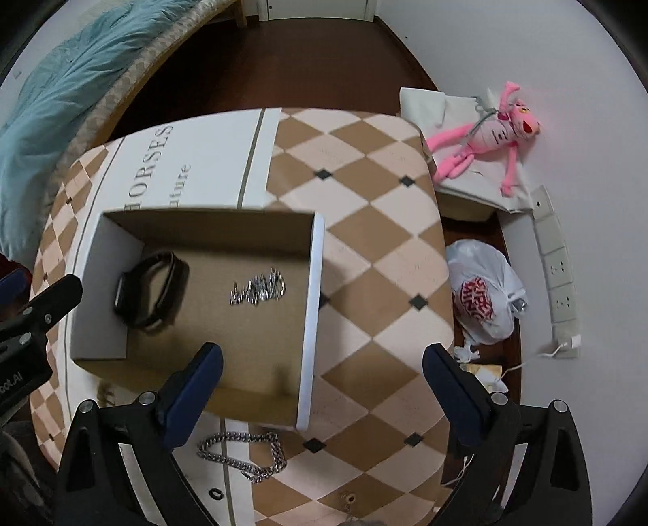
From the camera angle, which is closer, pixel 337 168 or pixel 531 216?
pixel 337 168

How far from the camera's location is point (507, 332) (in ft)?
1.71

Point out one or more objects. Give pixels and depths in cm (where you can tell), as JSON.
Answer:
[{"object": "thick silver chain", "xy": [243, 455]}, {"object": "black wristband", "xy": [152, 289], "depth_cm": 18.8}, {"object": "open cardboard box", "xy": [312, 308], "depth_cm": 12.3}, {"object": "white plastic bag", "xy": [484, 297], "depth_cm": 46.1}, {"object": "pink plush toy", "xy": [486, 134], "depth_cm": 47.6}, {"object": "small silver chain", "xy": [259, 289]}]

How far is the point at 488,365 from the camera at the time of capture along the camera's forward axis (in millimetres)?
533

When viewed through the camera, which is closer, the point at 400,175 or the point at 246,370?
the point at 246,370

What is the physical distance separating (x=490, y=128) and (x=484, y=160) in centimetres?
11.1

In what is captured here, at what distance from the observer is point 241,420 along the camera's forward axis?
0.348 ft

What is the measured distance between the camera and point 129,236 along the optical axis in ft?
0.56

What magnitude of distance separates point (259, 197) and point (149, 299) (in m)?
0.14

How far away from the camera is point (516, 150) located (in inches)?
17.89

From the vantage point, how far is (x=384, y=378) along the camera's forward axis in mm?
180

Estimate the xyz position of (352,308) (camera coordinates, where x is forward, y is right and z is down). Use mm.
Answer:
(194, 24, 26)

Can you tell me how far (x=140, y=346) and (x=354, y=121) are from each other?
0.32 metres

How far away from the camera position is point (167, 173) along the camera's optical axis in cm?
22.2

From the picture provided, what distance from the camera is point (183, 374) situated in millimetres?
78

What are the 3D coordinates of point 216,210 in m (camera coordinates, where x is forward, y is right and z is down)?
(0.139, -0.064, -0.040)

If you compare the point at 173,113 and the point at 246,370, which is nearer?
the point at 246,370

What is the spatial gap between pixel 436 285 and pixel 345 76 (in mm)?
1208
